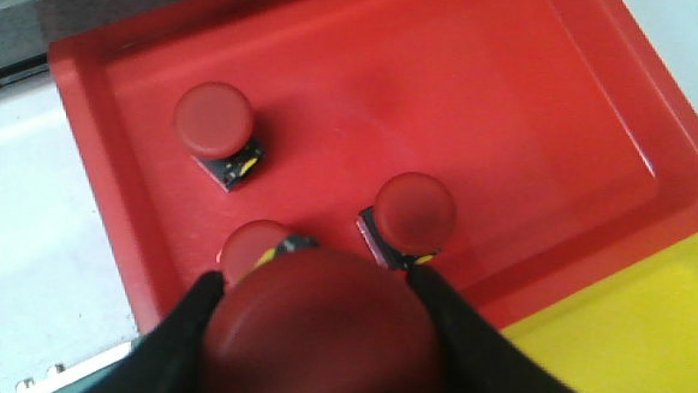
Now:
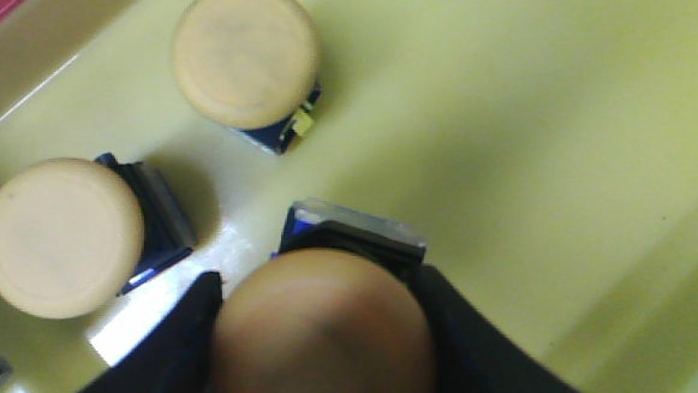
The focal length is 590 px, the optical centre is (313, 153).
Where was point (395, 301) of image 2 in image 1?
moved
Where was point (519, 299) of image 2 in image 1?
out of view
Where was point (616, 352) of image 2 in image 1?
out of view
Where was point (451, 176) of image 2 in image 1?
out of view
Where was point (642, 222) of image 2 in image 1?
out of view
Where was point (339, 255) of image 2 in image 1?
moved
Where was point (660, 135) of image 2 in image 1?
out of view
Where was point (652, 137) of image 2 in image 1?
out of view
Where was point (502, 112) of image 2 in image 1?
out of view
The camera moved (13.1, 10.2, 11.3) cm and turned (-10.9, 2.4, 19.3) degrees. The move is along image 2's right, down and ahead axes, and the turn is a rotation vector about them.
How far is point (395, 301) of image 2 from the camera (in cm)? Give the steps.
Match in image 1: it moved, so can't triangulate
Depth ≈ 9.2 cm
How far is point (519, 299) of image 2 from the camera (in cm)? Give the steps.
Match in image 1: out of view, so can't triangulate
Depth ≈ 22.0 cm
